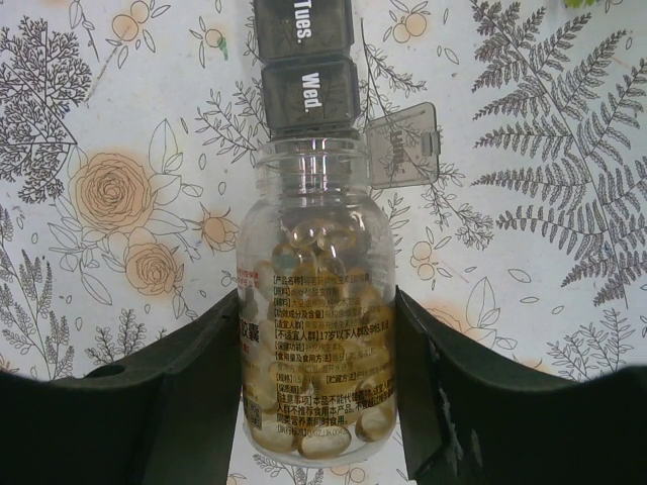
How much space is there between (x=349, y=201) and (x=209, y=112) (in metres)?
0.107

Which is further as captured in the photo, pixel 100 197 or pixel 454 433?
pixel 100 197

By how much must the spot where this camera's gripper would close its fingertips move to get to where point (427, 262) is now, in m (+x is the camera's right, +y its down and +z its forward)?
(0.051, -0.012, 0.044)

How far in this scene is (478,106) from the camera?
184mm

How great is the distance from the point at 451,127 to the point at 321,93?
0.065 metres

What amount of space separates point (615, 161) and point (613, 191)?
1.4cm

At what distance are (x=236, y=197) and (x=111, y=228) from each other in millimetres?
64

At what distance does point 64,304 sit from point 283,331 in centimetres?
15.0

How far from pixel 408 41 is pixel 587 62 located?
0.083 metres

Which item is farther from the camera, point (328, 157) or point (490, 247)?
point (490, 247)

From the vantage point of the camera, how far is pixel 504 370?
74mm

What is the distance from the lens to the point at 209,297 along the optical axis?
197 millimetres

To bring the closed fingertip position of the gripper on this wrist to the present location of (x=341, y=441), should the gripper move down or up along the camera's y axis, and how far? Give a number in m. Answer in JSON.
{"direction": "down", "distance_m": 0.035}

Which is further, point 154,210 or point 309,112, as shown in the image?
point 154,210

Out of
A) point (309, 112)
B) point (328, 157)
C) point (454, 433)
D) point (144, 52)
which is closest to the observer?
point (454, 433)

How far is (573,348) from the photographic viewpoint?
19.6 cm

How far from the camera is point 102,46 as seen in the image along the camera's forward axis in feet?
0.605

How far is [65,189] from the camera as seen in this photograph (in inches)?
7.58

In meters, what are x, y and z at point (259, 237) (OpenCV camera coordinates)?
(-0.019, -0.003, 0.115)

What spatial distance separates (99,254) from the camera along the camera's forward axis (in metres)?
0.196

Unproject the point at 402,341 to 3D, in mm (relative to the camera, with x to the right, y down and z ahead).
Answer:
(24, 28, 120)

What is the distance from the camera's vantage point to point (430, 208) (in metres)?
0.190

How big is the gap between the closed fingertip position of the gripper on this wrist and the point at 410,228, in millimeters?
66

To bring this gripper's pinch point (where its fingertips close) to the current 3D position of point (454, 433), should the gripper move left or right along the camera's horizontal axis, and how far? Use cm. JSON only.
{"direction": "right", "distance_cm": 2.6}

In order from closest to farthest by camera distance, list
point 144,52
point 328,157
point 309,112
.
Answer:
point 328,157 → point 309,112 → point 144,52

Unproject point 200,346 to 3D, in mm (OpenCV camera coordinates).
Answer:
(-28, 23, 91)

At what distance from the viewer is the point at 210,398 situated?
3.71 inches
